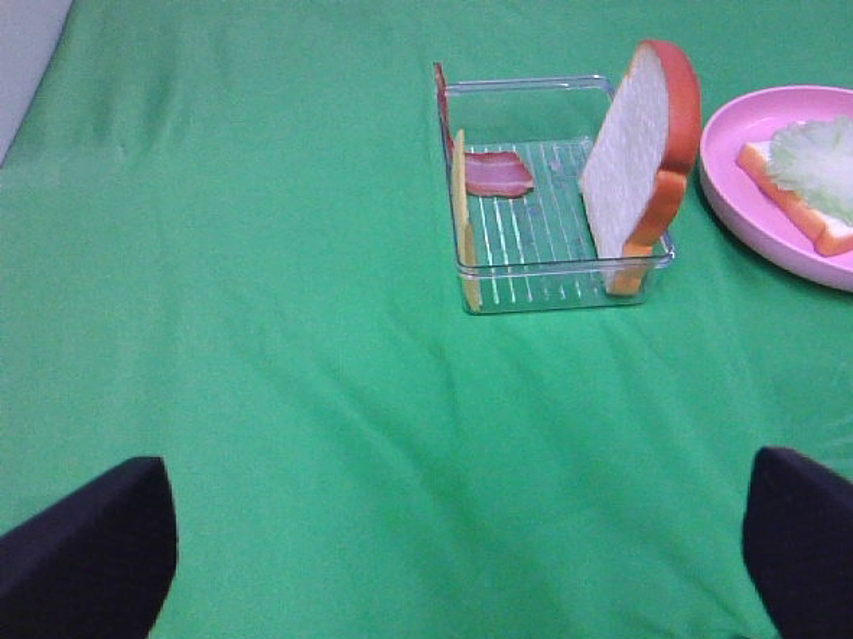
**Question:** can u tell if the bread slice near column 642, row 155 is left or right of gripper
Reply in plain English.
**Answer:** Confirmed: right.

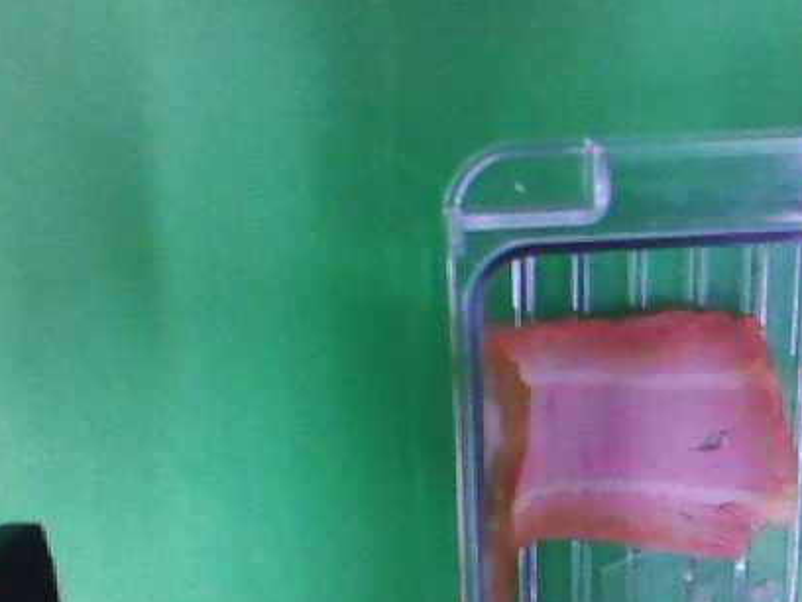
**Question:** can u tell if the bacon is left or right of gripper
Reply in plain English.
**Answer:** Confirmed: right.

